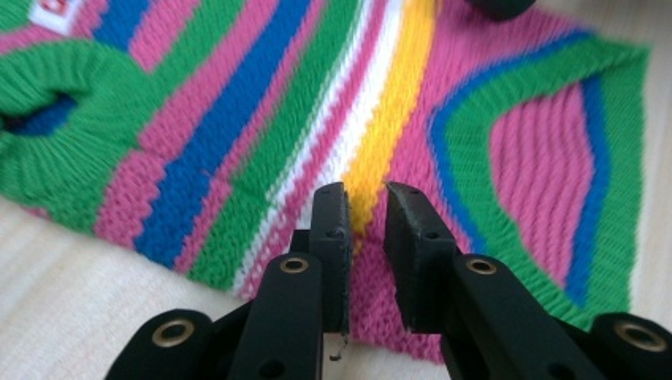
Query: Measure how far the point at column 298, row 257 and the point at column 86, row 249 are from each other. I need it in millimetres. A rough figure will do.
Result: 85 mm
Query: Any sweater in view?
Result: yes
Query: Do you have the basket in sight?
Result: no
